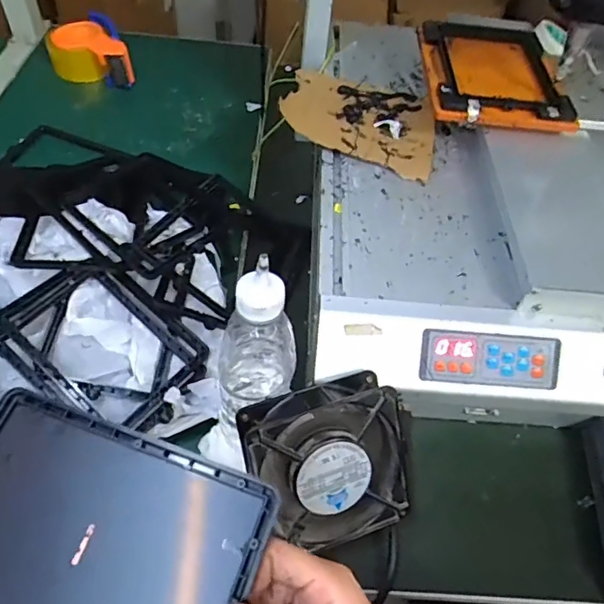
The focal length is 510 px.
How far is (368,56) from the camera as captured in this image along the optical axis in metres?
0.68

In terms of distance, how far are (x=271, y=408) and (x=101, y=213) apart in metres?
0.28

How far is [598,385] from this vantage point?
43.7 cm

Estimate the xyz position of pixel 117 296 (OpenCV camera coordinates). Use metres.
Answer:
(-0.186, -0.006, 0.517)

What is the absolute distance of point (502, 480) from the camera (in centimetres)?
48.0

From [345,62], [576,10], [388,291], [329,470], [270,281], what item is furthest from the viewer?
[345,62]

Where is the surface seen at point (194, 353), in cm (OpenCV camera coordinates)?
(-10.5, 5.0, 50.1)

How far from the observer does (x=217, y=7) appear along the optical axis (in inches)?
80.40

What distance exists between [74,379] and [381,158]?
1.248 feet

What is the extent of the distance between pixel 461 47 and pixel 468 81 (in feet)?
0.23

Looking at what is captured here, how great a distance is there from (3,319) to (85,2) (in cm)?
167.0

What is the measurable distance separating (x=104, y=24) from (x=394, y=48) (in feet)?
1.54

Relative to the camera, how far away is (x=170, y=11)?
2011mm

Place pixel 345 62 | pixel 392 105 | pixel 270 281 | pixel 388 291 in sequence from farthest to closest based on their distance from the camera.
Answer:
pixel 345 62
pixel 392 105
pixel 388 291
pixel 270 281

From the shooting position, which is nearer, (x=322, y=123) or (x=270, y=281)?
(x=270, y=281)

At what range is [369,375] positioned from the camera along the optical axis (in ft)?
1.38

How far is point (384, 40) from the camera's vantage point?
0.73 metres

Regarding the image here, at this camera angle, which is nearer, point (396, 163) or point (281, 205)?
point (396, 163)

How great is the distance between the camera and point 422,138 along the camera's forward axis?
22.37 inches

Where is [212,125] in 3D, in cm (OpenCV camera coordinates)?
(-13.6, -26.8, 78.3)

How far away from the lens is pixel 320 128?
56.6cm

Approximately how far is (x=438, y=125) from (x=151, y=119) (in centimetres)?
43.2
